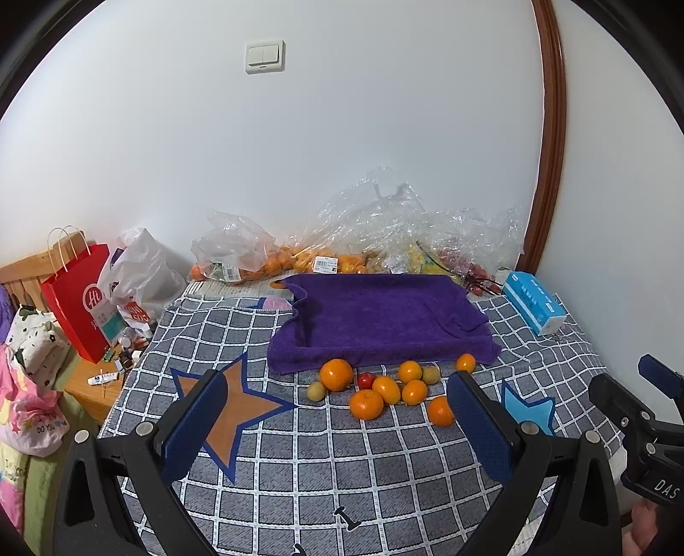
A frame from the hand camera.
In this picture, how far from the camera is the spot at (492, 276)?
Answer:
Close to 22.8in.
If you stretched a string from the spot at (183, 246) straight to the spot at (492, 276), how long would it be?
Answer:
32.1in
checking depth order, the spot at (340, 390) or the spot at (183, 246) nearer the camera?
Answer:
The spot at (340, 390) is closest.
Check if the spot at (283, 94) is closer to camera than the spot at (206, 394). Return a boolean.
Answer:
false
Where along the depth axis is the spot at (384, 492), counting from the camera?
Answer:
8.7in from the camera.
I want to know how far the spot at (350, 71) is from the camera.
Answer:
Around 16.8in.
